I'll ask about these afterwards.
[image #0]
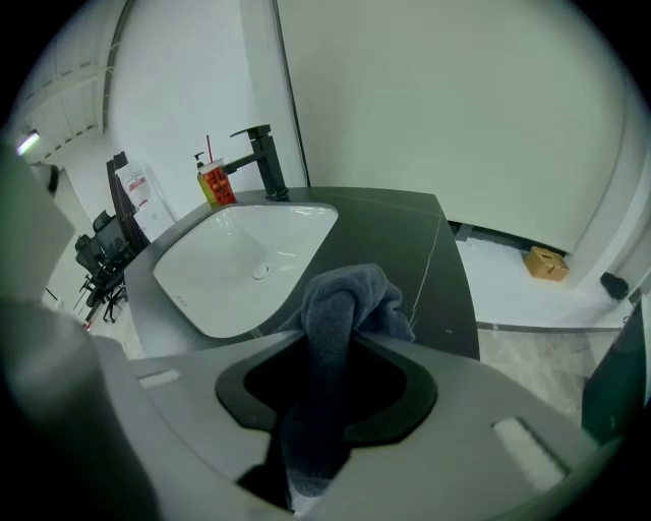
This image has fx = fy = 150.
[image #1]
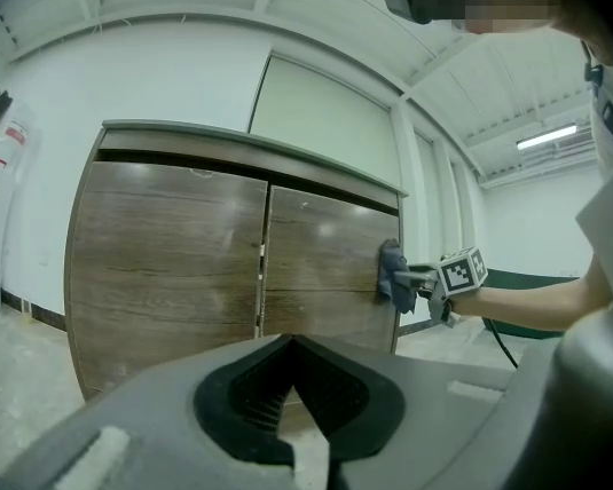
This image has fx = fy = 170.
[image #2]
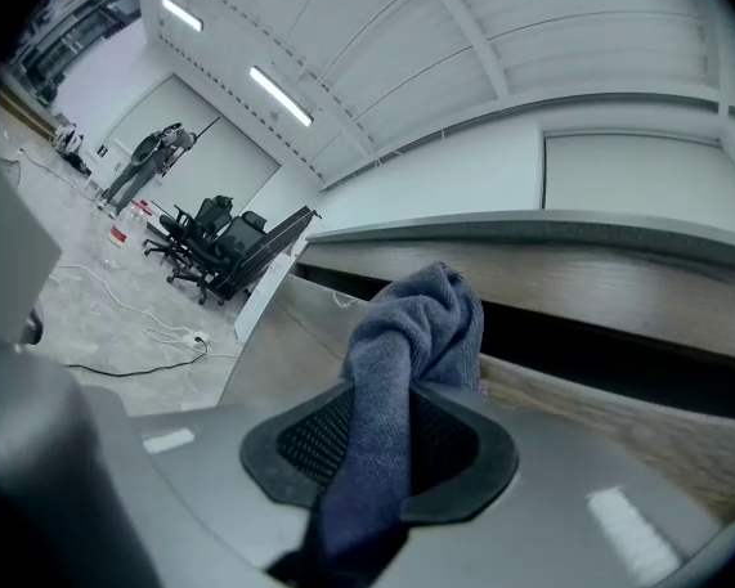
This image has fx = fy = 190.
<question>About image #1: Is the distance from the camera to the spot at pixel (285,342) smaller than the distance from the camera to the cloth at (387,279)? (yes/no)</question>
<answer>yes</answer>
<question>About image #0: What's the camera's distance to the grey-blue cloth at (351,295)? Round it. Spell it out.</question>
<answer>ten centimetres</answer>
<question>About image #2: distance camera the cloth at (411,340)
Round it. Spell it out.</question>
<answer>nine centimetres</answer>
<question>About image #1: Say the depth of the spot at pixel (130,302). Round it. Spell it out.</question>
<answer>nineteen centimetres</answer>
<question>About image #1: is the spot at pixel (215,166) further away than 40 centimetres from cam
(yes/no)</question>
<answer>no</answer>
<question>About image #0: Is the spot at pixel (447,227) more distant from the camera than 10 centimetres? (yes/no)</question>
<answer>yes</answer>
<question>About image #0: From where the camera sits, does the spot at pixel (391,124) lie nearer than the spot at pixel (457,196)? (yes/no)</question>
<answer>yes</answer>
